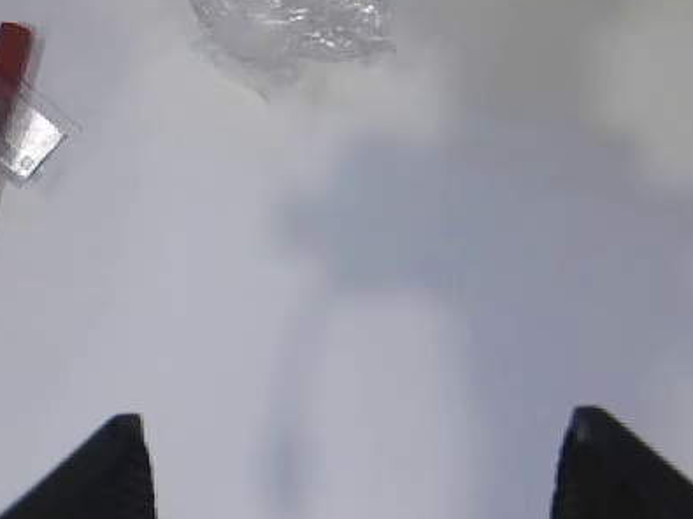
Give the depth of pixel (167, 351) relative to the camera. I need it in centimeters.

35.5 centimeters

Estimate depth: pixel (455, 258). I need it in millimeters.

353 millimeters

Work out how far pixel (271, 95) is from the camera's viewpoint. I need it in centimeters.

36.6 centimeters

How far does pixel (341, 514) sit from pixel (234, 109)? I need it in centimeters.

17.3 centimeters

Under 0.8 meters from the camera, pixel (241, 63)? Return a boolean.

true

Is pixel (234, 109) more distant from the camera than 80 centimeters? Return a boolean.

false

